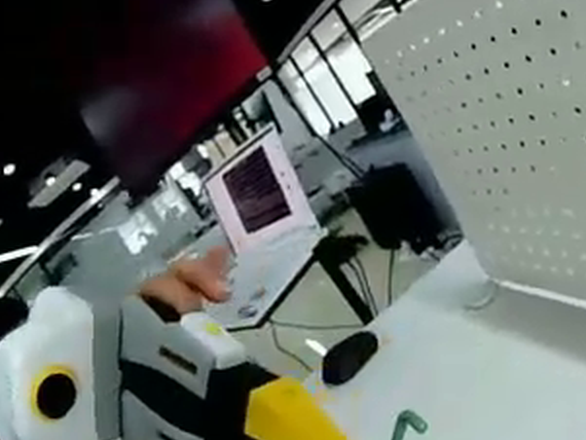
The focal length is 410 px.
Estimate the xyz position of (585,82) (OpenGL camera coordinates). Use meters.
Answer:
(0.207, 0.115, -0.240)

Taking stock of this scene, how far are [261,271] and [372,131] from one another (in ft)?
7.473

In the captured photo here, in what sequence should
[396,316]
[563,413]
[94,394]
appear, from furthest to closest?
[396,316] → [563,413] → [94,394]

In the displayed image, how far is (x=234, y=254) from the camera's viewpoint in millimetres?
1056

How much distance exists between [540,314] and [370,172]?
7.963 feet

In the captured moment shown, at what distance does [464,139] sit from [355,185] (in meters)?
2.326

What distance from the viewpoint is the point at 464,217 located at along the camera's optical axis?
1.636ft

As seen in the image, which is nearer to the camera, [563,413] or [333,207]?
[563,413]

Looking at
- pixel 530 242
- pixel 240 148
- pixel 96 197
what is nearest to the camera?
pixel 530 242

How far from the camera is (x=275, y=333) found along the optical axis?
296.5cm

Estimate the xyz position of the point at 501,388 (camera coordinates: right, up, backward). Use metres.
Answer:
(0.210, -0.170, -0.356)

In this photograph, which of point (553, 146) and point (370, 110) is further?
point (370, 110)

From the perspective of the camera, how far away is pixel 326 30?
18.151 ft

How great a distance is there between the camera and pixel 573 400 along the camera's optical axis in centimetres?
28.3

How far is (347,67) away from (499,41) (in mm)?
5759

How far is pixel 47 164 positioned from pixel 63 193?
3.732 ft

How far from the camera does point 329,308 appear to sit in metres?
2.792

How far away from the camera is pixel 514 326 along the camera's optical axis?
42.3 centimetres

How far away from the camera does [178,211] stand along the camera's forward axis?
5580 mm

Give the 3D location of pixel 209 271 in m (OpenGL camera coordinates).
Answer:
(-0.046, -0.027, -0.222)

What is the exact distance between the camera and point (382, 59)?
45.2 centimetres

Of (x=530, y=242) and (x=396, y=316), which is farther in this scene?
(x=396, y=316)

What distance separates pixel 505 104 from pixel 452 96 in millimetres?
67
